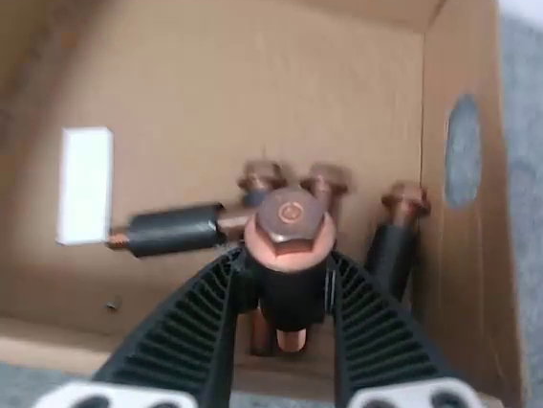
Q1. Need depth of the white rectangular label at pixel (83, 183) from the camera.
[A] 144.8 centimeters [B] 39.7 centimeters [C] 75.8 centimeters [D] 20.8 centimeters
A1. D

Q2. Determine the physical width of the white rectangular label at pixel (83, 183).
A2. 2.3 centimeters

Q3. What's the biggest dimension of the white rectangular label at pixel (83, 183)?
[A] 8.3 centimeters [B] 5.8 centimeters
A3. B

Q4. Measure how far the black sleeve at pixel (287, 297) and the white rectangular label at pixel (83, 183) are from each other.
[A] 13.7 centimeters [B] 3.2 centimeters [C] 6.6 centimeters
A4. A

